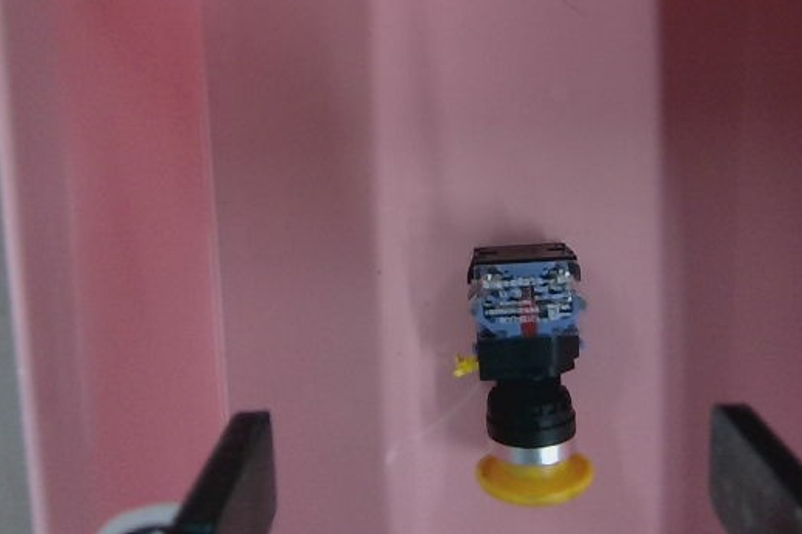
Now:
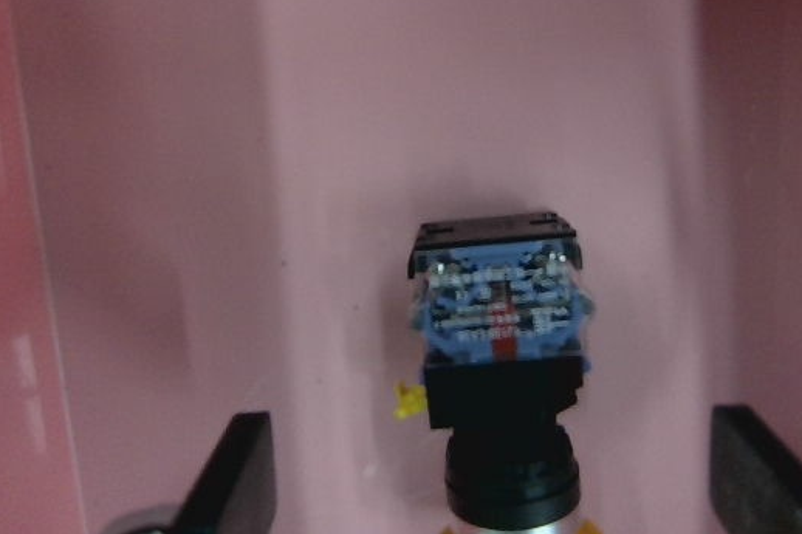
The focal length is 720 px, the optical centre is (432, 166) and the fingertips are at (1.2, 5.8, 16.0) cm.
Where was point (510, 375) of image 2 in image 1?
[532, 347]
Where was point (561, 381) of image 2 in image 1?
[564, 352]
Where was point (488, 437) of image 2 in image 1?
[517, 386]
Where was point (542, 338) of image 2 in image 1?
[553, 323]
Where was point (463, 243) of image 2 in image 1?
[504, 261]
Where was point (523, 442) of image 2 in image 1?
[539, 391]
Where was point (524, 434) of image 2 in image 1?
[540, 385]
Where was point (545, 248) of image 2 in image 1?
[557, 266]
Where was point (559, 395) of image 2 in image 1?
[563, 362]
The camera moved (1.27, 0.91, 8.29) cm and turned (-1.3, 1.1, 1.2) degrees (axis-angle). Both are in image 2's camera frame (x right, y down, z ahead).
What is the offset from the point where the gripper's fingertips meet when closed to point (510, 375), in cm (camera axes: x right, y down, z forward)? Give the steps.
Match in image 1: (532, 347)
Lens distortion: small
With the camera's turn undone = (532, 347) rotated by (1.3, -1.1, -1.2) degrees = (521, 327)
Shift in y = 327 - 375 = -48 px
Pixels from centre = 327 - 166 = 161 px
Depth = (focal length * move down - pixels from centre * move ahead) / shift = (720 * 0.91 - 161 * 8.29) / (-48) = (655.2 - 1334.69) / (-48) = -679.49 / (-48) = 14.2 cm
Right of the camera = (x - centre x) * depth / focal length = (510 - 432) * 14.2 / 720 = 1.5 cm
Down from the camera = (y - centre y) * depth / focal length = (375 - 166) * 14.2 / 720 = 4.1 cm
From the fingertips = (right, down, depth) - fingertips = (1.5, 4.1, 14.2) - (1.2, 5.8, 16.0) = (0.3, -1.7, -1.8) cm
If I closed now, would that point be between the fingertips? no
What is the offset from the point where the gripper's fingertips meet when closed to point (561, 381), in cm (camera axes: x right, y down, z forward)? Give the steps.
Match in image 1: (564, 352)
Lens distortion: small
With the camera's turn undone = (564, 352) rotated by (1.3, -1.1, -1.2) degrees = (553, 331)
Shift in y = 331 - 381 = -50 px
Pixels from centre = 331 - 166 = 165 px
Depth = (focal length * move down - pixels from centre * move ahead) / shift = (720 * 0.91 - 165 * 8.29) / (-50) = (655.2 - 1367.85) / (-50) = -712.65 / (-50) = 14.3 cm
Right of the camera = (x - centre x) * depth / focal length = (561 - 432) * 14.3 / 720 = 2.6 cm
Down from the camera = (y - centre y) * depth / focal length = (381 - 166) * 14.3 / 720 = 4.3 cm
From the fingertips = (right, down, depth) - fingertips = (2.6, 4.3, 14.3) - (1.2, 5.8, 16.0) = (1.4, -1.5, -1.7) cm
If I closed now, would that point be between the fingertips? maybe
